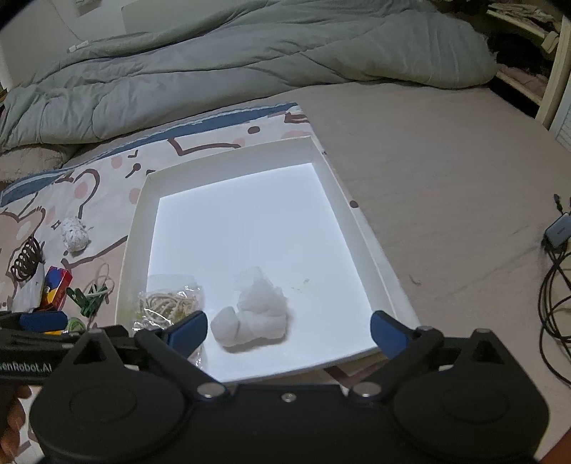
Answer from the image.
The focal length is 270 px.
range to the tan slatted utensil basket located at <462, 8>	can't see any tan slatted utensil basket
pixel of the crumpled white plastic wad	<255, 314>
